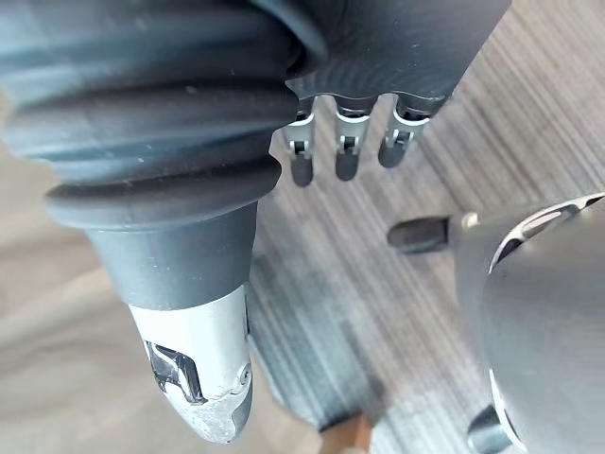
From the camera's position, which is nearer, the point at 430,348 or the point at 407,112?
the point at 407,112

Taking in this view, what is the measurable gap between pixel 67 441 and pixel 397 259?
51.8cm

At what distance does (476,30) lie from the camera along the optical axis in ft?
0.257

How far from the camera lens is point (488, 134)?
511 millimetres

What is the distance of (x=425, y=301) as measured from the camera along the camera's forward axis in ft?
1.765

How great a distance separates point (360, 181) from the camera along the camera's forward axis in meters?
0.580

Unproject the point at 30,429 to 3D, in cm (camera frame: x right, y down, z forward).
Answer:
(-16.2, 11.8, 17.0)

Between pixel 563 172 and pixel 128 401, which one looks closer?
pixel 128 401

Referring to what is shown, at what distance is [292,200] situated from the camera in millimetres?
624

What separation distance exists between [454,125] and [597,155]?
227 mm

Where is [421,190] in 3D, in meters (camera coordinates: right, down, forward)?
(0.240, -0.089, 0.543)

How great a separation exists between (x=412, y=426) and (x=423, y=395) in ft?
0.208

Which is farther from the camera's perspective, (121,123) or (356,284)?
(356,284)

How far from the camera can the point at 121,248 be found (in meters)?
0.049

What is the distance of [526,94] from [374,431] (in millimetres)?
685

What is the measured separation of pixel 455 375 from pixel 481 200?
32.2 centimetres

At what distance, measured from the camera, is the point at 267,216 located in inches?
25.25

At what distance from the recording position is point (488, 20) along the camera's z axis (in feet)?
0.245

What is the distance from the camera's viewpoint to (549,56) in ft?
1.594

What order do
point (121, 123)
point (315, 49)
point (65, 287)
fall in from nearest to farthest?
point (121, 123) → point (315, 49) → point (65, 287)

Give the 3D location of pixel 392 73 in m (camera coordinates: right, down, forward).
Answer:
(0.032, -0.054, 0.094)

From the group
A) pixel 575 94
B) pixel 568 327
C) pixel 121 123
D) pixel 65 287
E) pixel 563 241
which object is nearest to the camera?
pixel 121 123

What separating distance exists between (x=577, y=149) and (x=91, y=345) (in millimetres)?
712
